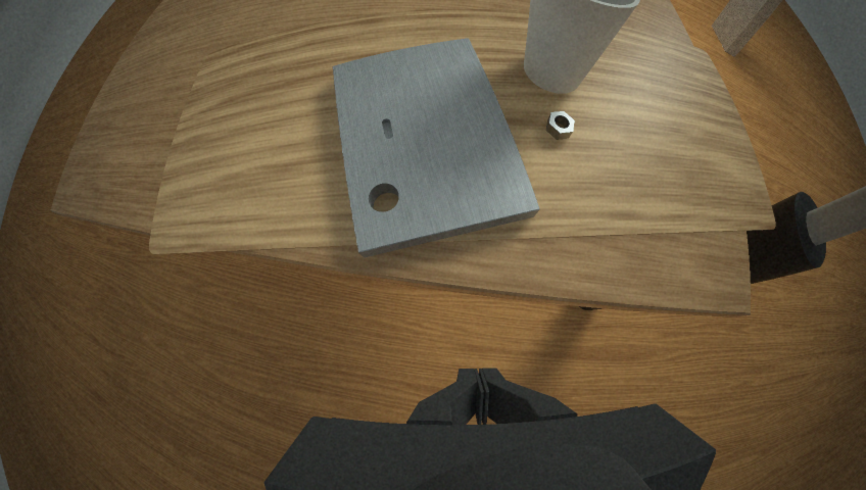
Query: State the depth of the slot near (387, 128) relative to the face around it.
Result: 0.5 cm
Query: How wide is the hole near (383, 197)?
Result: 2.0 cm
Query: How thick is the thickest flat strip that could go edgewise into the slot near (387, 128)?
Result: 0.6 cm
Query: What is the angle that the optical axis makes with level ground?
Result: 76 deg
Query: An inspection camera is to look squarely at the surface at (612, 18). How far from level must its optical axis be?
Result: 7 deg
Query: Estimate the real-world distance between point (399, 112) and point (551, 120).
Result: 11.2 cm
